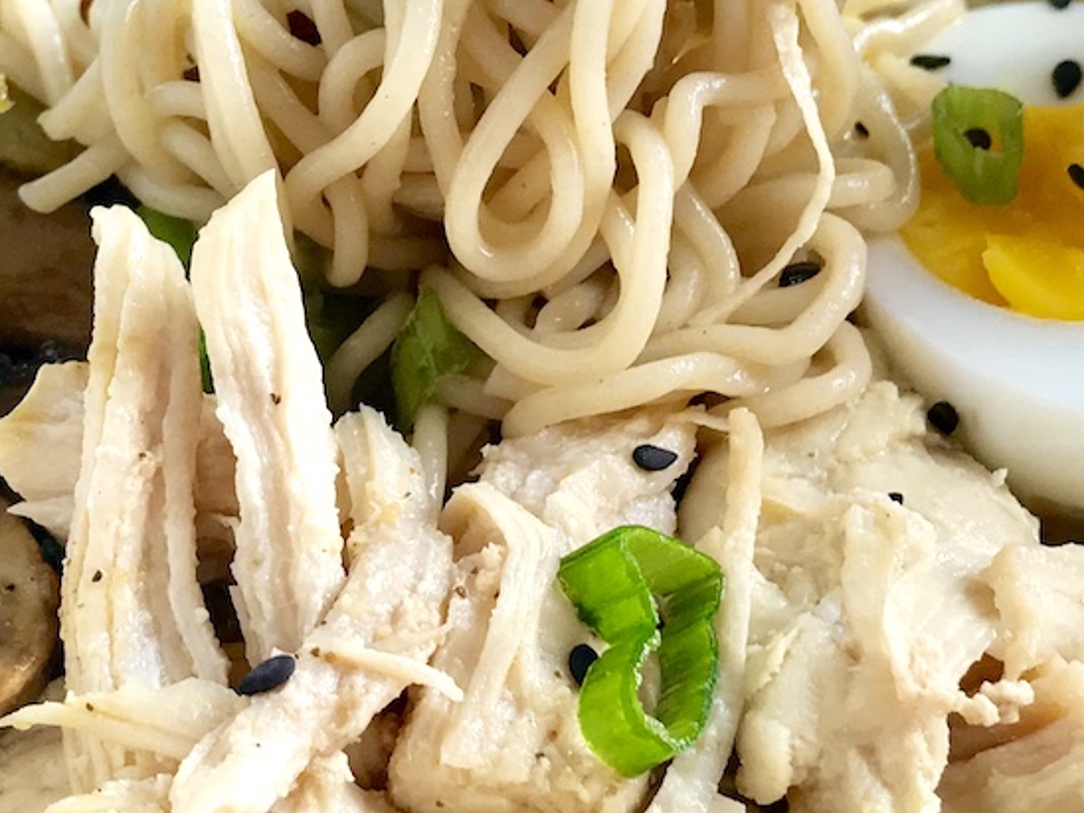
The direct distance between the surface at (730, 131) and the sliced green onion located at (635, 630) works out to 4.9 cm.
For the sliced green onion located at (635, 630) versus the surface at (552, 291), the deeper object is the surface at (552, 291).
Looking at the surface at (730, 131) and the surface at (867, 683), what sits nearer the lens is the surface at (867, 683).
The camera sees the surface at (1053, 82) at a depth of 21.2 cm.
